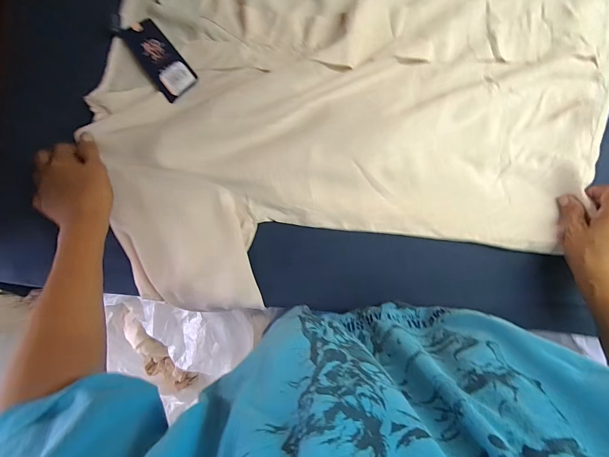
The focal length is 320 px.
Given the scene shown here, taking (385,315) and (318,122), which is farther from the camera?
(318,122)

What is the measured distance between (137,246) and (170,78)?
0.715 ft

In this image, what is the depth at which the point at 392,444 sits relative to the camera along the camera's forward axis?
15.9 centimetres

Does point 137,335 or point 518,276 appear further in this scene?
point 137,335

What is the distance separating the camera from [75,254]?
320 millimetres

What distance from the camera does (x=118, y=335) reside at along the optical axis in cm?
103.2

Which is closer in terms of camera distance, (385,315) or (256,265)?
(385,315)

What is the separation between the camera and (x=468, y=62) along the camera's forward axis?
41.2 cm

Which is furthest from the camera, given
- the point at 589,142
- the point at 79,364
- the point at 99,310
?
the point at 589,142

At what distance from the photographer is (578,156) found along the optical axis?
1.269 feet

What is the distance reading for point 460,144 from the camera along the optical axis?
1.303ft

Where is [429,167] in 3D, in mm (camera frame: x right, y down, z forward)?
(155, -75, 393)

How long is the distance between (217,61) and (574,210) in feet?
1.562

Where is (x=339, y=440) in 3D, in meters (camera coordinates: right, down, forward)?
(0.018, 0.108, 0.162)

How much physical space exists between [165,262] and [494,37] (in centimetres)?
50.8

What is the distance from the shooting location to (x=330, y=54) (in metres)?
0.401

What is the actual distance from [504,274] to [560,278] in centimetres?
5.7

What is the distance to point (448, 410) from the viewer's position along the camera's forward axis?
7.33 inches

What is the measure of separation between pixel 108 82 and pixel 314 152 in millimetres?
290

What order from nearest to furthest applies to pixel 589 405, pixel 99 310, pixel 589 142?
1. pixel 589 405
2. pixel 99 310
3. pixel 589 142

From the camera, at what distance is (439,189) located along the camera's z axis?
1.292 feet

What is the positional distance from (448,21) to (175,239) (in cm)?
45.0

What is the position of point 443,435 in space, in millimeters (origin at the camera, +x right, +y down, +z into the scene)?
(78, 116, 177)
